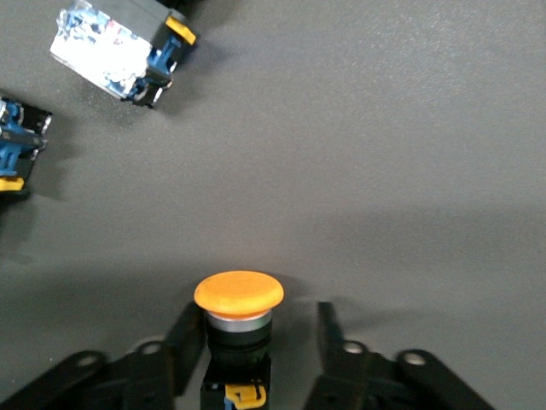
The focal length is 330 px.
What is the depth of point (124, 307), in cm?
16.7
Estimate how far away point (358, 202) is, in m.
0.160
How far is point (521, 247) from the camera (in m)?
0.163
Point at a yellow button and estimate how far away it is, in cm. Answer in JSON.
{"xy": [235, 294], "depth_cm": 13.7}
